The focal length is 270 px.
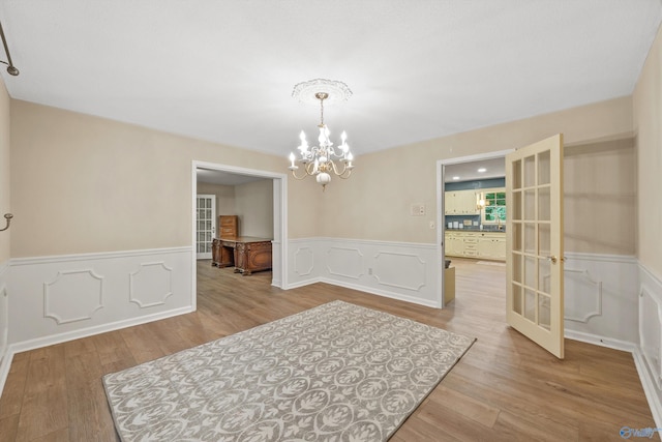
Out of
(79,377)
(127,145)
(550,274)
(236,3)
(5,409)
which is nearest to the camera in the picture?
(236,3)

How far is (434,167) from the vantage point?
3.96 meters

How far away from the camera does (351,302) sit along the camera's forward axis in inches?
161

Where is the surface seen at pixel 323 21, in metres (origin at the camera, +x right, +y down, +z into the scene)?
(-0.05, -1.20, 1.62)

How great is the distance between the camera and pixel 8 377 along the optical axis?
7.19 ft

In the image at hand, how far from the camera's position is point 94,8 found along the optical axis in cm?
153

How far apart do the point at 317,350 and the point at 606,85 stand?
3628 mm

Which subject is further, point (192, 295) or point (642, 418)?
point (192, 295)

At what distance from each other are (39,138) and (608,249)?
5869 mm

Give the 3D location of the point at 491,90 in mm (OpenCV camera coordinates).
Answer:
(1501, -1217, 2516)

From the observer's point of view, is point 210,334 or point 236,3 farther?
point 210,334

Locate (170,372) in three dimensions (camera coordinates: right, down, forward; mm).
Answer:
(-1343, 1261, 2250)

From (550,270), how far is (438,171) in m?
1.85

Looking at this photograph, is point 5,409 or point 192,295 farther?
point 192,295

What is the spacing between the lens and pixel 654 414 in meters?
1.72

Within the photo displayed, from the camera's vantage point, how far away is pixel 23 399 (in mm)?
1932

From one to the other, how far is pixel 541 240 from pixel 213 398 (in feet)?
11.5

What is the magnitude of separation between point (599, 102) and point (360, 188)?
10.3 ft

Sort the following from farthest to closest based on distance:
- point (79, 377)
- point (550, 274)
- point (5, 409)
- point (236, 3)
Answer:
point (550, 274) → point (79, 377) → point (5, 409) → point (236, 3)

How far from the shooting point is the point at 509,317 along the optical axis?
3166mm

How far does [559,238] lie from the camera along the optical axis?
2471mm

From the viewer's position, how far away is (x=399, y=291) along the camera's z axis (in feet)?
14.3

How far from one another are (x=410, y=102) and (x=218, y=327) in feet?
10.9
